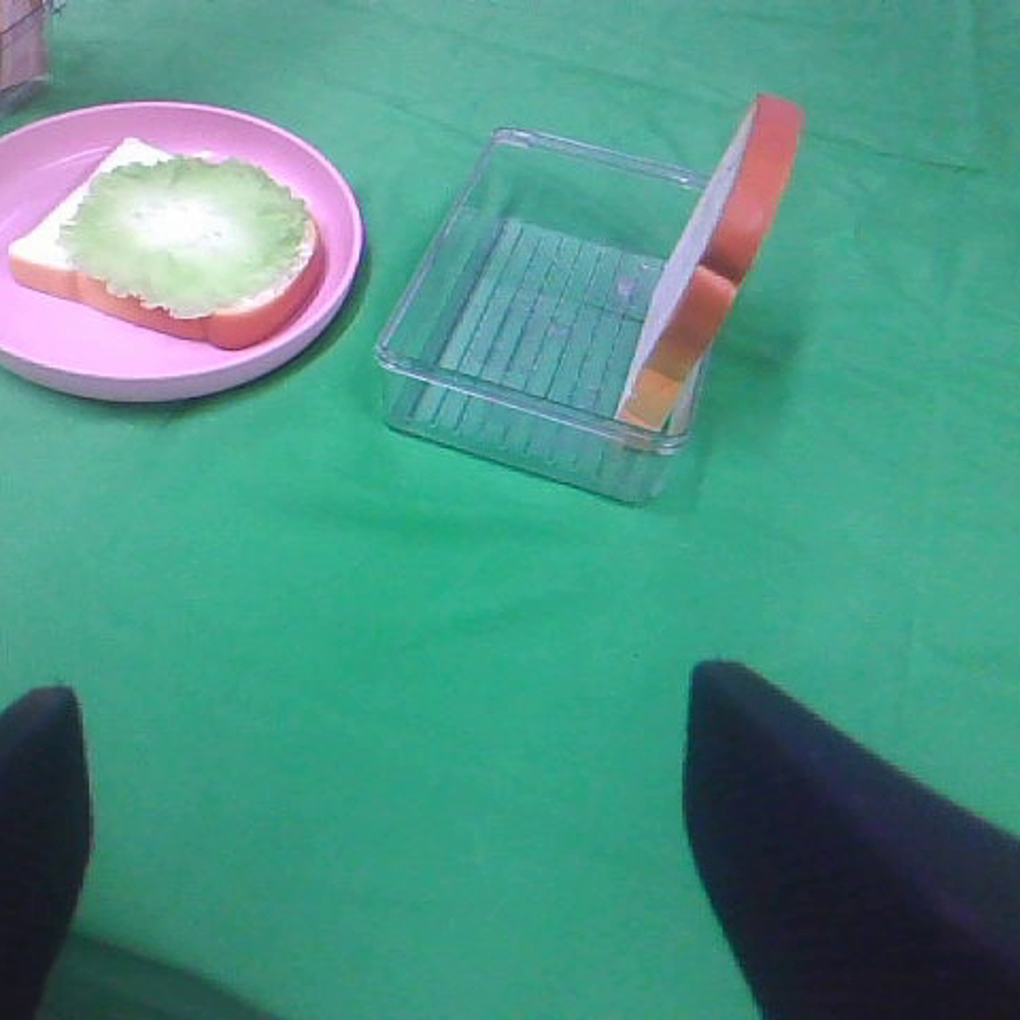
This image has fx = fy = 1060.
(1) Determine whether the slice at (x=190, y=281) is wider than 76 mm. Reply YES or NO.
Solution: YES
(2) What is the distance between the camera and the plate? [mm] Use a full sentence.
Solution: Seen from the camera, the plate lies at a depth of 489 mm.
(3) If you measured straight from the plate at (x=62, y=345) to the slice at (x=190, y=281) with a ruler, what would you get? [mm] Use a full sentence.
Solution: The slice at (x=190, y=281) lies at a distance from the plate at (x=62, y=345) of about 65 mm.
